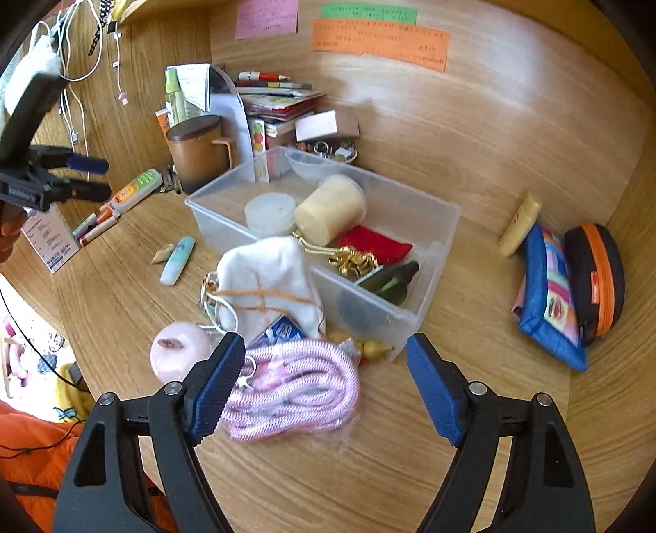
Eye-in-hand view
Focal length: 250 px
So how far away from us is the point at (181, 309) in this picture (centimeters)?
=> Depth: 24 centimeters.
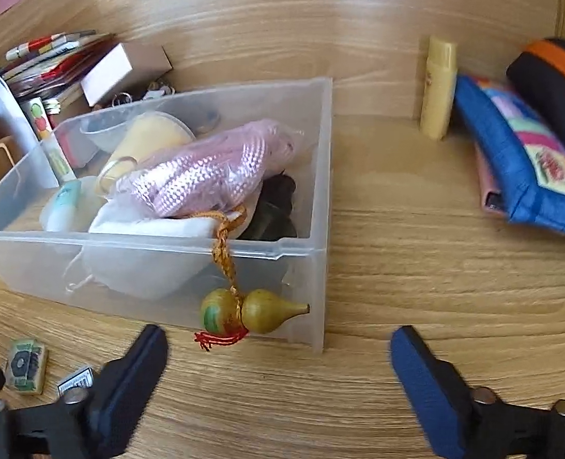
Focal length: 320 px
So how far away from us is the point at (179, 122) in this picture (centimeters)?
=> Depth: 22 centimeters.
